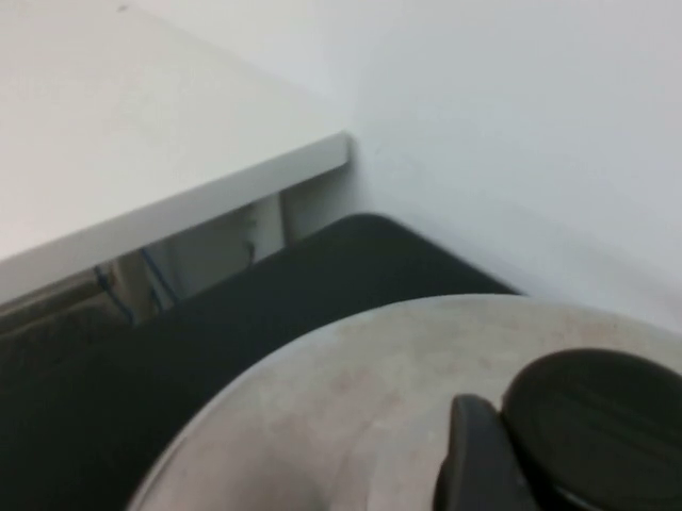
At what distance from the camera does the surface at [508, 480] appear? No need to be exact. approx. 9 centimetres
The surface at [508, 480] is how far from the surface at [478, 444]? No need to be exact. approx. 1 centimetre
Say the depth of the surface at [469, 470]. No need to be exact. approx. 9 centimetres
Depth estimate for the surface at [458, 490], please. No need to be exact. approx. 8 centimetres
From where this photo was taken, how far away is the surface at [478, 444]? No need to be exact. approx. 10 centimetres
